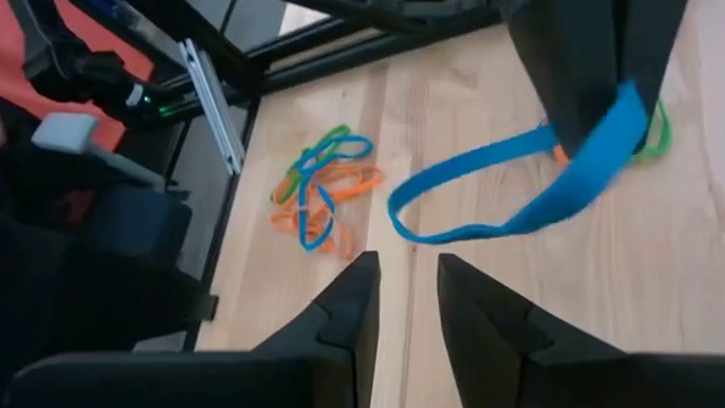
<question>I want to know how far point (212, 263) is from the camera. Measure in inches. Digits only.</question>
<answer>16.8</answer>
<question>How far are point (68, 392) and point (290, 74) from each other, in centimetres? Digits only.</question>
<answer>46.7</answer>
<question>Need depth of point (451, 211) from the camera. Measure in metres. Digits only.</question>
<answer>0.307</answer>
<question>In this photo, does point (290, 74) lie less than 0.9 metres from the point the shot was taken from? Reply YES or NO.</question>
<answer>YES.</answer>
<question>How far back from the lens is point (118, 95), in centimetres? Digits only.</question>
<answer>59.0</answer>
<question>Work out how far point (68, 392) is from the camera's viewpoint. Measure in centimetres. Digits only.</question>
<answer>3.6</answer>
